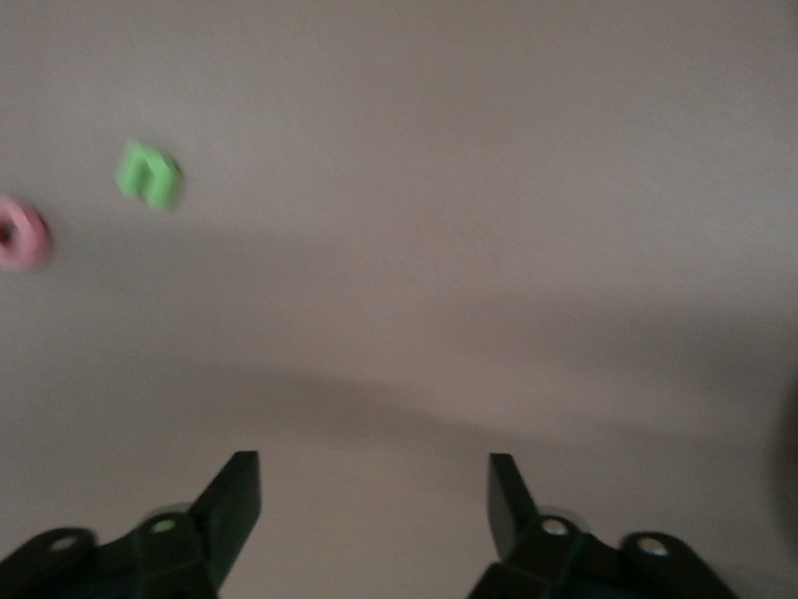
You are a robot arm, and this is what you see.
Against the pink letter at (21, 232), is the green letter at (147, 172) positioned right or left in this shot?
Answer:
Right.
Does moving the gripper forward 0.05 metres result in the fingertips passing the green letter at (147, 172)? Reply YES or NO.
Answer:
NO.
